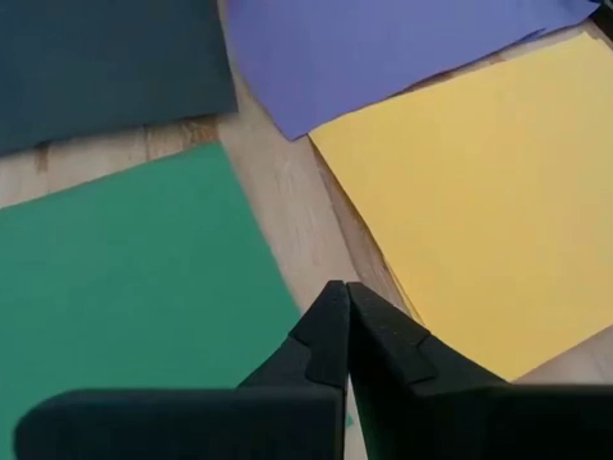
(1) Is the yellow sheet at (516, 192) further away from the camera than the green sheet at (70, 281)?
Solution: yes
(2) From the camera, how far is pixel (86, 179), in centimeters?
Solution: 32.0 cm
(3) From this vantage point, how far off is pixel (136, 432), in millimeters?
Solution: 36 mm
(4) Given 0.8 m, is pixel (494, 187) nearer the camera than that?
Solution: yes
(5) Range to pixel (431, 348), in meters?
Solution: 0.070 m
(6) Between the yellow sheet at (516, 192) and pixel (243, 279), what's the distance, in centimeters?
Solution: 21.9 cm
